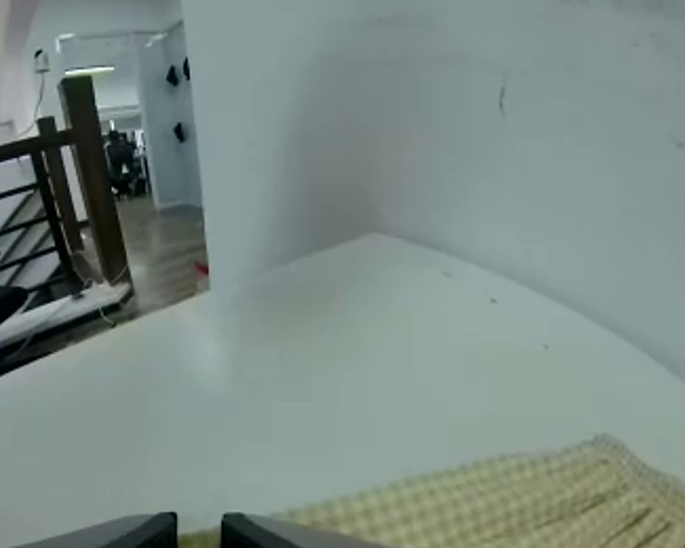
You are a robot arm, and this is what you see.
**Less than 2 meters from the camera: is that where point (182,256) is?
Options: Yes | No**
No

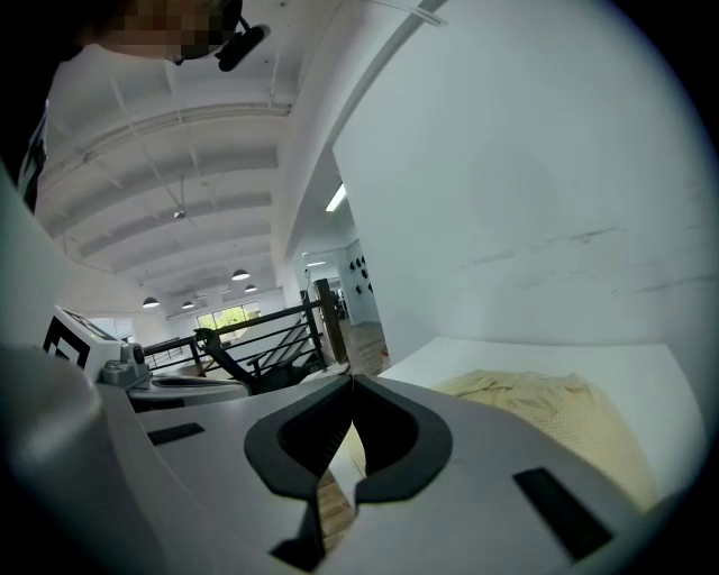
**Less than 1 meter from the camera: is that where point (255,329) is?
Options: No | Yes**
No

